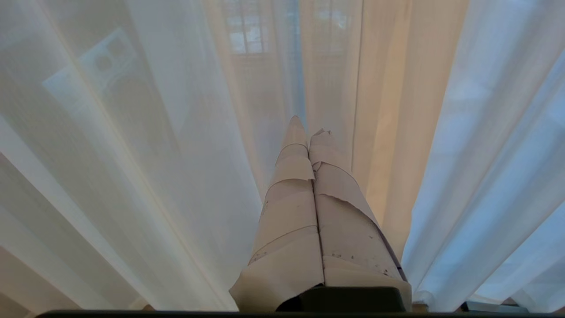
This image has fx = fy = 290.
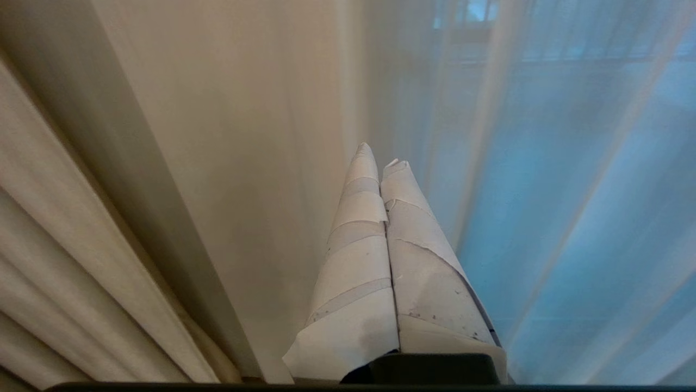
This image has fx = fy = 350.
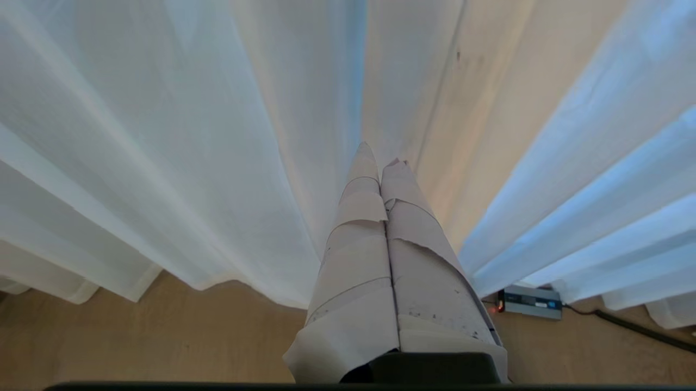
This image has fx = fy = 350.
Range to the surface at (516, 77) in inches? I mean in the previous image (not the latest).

~20.6 in

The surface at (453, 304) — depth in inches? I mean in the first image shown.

~36.8 in

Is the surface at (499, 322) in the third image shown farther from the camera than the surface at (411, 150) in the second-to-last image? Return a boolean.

true

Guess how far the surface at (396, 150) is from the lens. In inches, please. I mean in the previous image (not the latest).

~22.5 in

